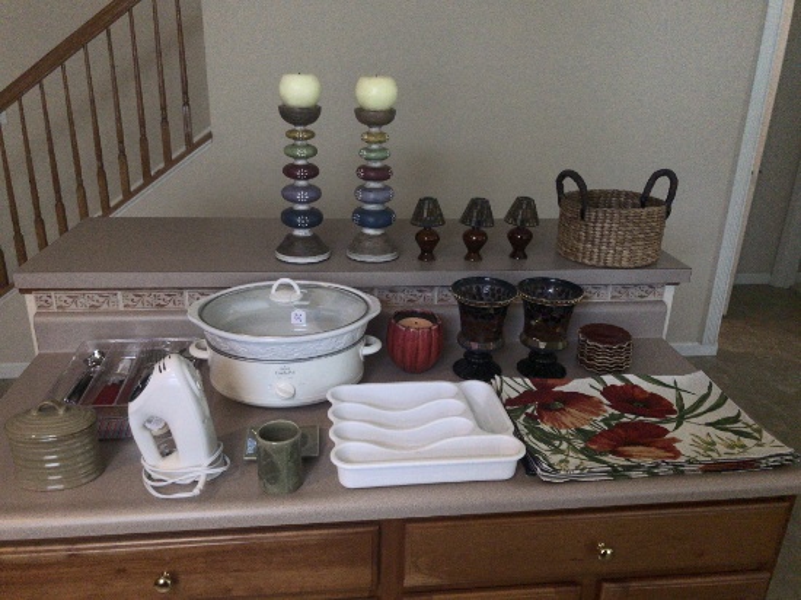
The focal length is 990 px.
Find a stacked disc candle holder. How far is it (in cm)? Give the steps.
Location: (302, 190)
Edge pixels: (299, 107), (303, 262)
Size in pixels = √((303 - 299)² + (262 - 107)²) = 155 px
Actual size ≈ 32.2 cm
Distance = focal length × actual size / size in pixels = 990 × 32.2 / 155 = 205.7 cm
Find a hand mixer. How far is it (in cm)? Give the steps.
Location: (175, 428)
Edge pixels: (162, 358), (188, 497)
Size in pixels = √((188 - 162)² + (497 - 358)²) = 141 px
Actual size ≈ 23.0 cm
Distance = focal length × actual size / size in pixels = 990 × 23.0 / 141 = 161.5 cm
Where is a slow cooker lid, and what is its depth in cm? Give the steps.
Location: (284, 309)
Edge pixels: (198, 313), (369, 306)
Size in pixels = √((369 - 198)² + (313 - 306)²) = 171 px
Actual size ≈ 33.2 cm
Distance = focal length × actual size / size in pixels = 990 × 33.2 / 171 = 192.2 cm
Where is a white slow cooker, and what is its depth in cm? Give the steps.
Location: (284, 340)
Edge pixels: (191, 348), (376, 338)
Size in pixels = √((376 - 191)² + (348 - 338)²) = 185 px
Actual size ≈ 34.3 cm
Distance = focal length × actual size / size in pixels = 990 × 34.3 / 185 = 183.6 cm
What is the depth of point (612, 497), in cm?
164.8
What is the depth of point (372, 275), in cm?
204.3
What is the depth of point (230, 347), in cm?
178.2
